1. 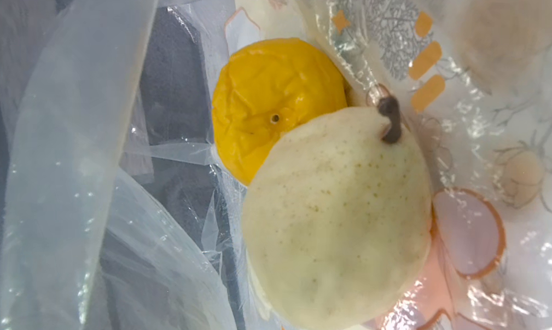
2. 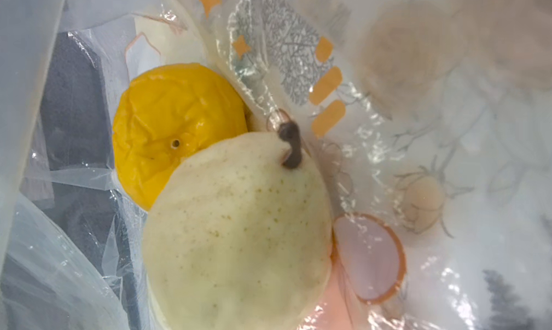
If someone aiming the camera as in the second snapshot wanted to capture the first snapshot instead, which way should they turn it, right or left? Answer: left
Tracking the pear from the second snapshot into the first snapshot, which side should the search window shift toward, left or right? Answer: right
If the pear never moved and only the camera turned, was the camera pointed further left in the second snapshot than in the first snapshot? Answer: no
